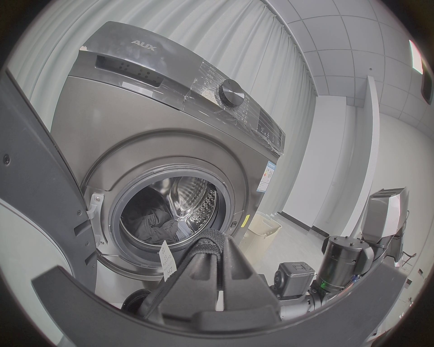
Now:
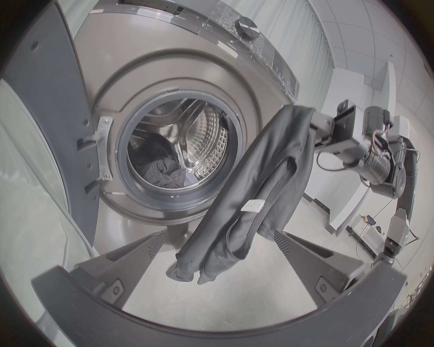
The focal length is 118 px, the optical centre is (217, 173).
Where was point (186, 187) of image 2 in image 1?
[178, 243]
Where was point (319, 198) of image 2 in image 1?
[317, 224]
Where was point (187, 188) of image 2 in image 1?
[178, 244]
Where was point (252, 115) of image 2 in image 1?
[239, 178]
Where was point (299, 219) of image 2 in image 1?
[297, 253]
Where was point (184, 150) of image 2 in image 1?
[176, 200]
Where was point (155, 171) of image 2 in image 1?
[147, 227]
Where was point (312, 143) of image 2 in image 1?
moved
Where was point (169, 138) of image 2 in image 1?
[160, 190]
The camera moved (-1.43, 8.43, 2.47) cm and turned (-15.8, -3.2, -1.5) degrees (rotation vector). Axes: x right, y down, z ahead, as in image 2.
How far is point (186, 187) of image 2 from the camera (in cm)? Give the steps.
Match in image 1: (178, 243)
Lens distortion: too large to triangulate
Estimated depth: about 41.7 cm
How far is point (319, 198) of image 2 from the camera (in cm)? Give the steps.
Match in image 1: (317, 224)
Lens distortion: too large to triangulate
Estimated depth: about 189.8 cm
